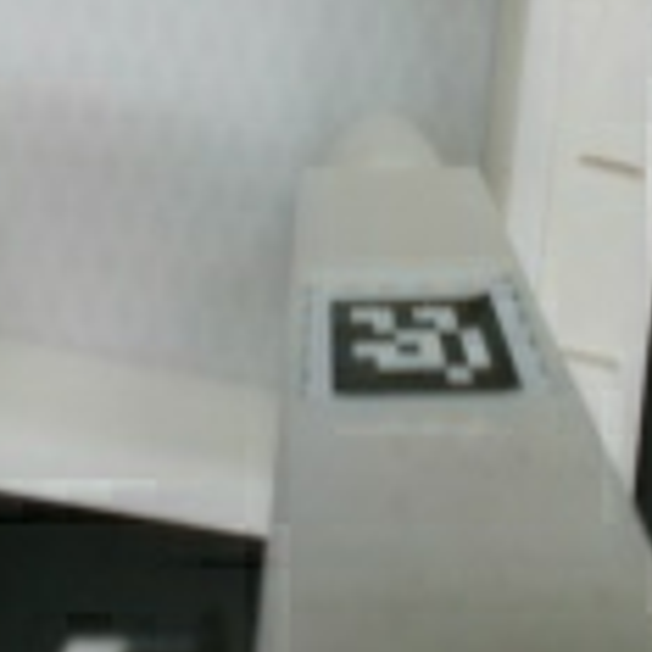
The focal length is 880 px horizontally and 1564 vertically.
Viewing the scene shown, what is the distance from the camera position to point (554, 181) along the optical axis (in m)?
0.150

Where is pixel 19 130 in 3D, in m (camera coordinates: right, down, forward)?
(-0.060, -0.022, 0.176)

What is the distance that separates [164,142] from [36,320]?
34 mm

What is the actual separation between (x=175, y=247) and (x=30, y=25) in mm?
36

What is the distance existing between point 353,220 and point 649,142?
54mm

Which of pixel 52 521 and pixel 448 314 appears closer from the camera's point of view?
pixel 448 314

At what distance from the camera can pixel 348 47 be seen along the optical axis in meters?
0.173

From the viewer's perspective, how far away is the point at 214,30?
17.3 cm

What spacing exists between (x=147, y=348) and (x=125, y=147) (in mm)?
24

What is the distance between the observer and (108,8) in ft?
0.565

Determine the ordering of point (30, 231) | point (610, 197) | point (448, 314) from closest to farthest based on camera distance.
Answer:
point (448, 314), point (610, 197), point (30, 231)

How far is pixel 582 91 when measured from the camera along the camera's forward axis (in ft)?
0.483

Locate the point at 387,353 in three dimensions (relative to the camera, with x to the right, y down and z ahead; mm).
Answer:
(7, 2, 99)

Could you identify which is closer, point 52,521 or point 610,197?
point 610,197

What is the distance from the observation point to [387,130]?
0.559 ft

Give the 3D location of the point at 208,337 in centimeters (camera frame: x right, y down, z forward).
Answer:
(-2.4, 0.1, 18.3)

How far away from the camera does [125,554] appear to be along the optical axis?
19.3cm

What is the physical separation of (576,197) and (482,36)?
0.032 metres

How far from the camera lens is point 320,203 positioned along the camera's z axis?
0.459 feet

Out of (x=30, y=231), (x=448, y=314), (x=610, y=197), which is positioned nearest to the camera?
(x=448, y=314)

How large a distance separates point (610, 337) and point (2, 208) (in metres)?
0.118

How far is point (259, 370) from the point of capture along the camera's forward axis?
184 mm
